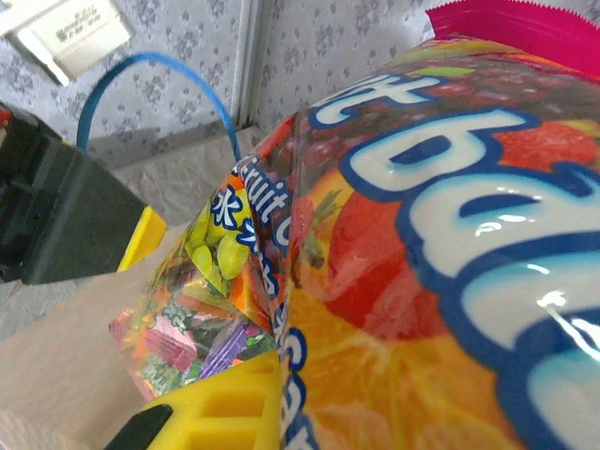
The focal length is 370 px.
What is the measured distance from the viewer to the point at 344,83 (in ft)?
1.82

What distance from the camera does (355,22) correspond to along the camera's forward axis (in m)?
0.50

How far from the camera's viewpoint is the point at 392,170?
2.42 inches

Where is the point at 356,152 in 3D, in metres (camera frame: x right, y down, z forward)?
(0.010, -0.014, 0.069)

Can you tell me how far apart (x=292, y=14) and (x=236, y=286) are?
0.59 metres

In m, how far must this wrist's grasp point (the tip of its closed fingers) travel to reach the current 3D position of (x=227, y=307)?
0.03

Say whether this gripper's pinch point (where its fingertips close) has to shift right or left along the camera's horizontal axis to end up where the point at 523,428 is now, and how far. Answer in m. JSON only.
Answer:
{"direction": "right", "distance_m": 0.022}

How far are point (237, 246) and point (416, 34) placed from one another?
44.4 cm

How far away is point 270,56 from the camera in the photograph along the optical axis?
0.65 m

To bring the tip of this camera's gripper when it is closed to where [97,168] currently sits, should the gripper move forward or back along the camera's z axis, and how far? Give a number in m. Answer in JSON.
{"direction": "forward", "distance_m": 0.060}

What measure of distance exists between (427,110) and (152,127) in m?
0.67

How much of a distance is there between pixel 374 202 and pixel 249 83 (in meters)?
0.71

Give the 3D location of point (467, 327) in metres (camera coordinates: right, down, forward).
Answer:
(0.020, 0.012, 0.044)

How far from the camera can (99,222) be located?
161 millimetres

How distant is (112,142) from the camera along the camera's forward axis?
617 millimetres

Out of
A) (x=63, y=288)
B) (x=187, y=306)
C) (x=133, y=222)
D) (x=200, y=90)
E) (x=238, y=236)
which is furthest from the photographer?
(x=200, y=90)

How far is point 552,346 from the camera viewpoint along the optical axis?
40 millimetres

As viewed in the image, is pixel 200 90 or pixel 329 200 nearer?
pixel 329 200

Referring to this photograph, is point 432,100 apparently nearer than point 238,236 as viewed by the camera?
Yes

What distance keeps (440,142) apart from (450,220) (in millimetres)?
17

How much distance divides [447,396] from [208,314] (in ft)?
0.28

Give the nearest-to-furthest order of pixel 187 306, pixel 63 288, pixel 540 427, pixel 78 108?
pixel 540 427, pixel 187 306, pixel 63 288, pixel 78 108

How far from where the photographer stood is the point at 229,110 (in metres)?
0.75

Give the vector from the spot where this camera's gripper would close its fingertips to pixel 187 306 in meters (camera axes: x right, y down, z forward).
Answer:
(-0.039, -0.009, 0.027)

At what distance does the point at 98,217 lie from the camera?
0.16m

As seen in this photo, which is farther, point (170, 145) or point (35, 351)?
point (170, 145)

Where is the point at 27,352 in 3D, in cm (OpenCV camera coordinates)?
(-13.8, 6.5, 18.3)
